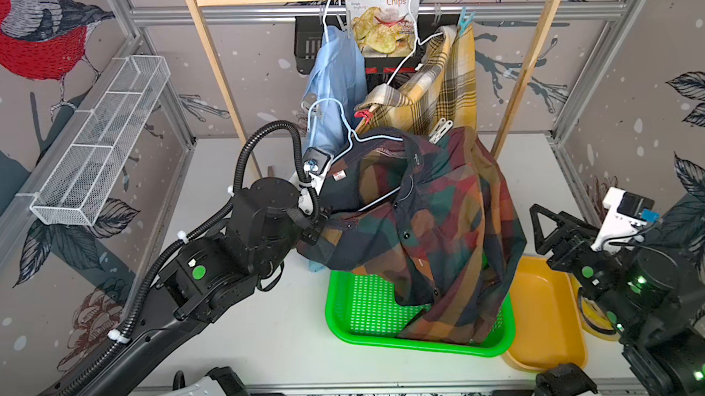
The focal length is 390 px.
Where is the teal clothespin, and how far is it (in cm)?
(465, 21), 79.0 cm
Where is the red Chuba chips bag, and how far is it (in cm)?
(382, 27), 87.6 cm
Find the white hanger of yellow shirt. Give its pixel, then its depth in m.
(436, 35), 0.732 m
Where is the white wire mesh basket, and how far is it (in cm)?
(78, 189), 71.2 cm
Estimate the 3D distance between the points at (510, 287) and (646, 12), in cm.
73.1
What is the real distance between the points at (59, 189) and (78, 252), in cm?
17.6
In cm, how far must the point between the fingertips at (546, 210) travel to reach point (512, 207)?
13.8
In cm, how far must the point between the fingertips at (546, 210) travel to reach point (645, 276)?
20.9
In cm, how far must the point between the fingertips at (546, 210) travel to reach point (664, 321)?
22.6
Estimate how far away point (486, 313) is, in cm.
82.1
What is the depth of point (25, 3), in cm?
68.3
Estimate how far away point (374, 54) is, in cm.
89.0
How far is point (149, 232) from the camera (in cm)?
106.9
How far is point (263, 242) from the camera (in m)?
0.455
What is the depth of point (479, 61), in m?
1.102
